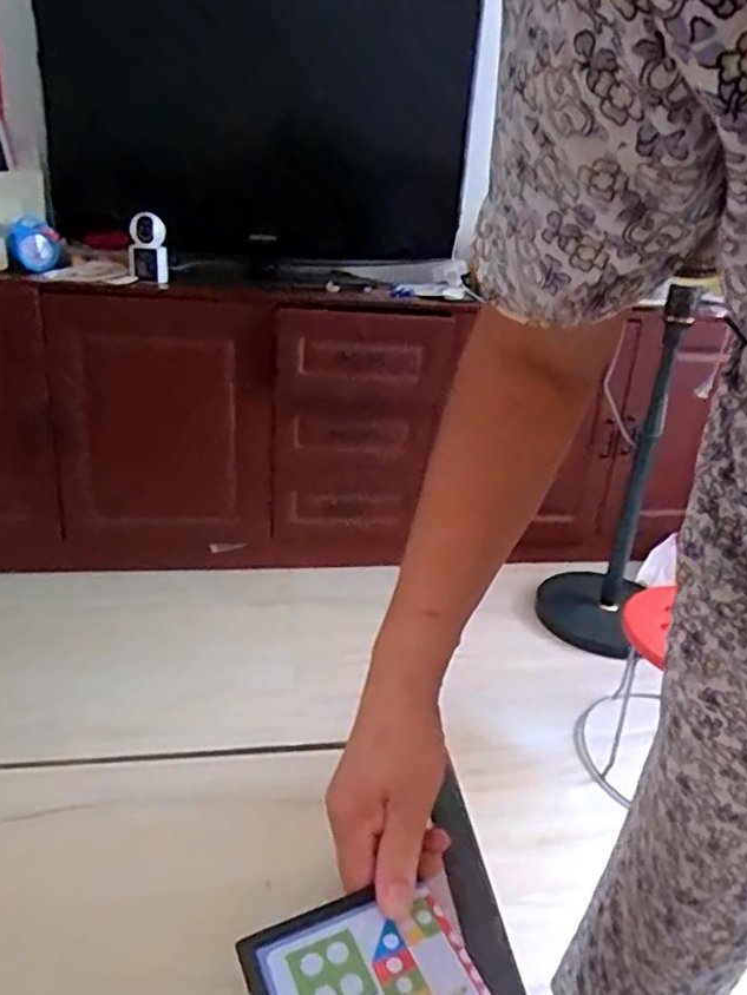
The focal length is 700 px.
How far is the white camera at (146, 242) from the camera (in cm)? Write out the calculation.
Endpoints: (155, 213), (158, 287)
Actual size ≈ 16.6 cm
Size in pixels = √((158 - 155)² + (287 - 213)²) = 74 px
Distance from the camera = focal length × actual size / size in pixels = 700 × 16.6 / 74 = 157.0 cm
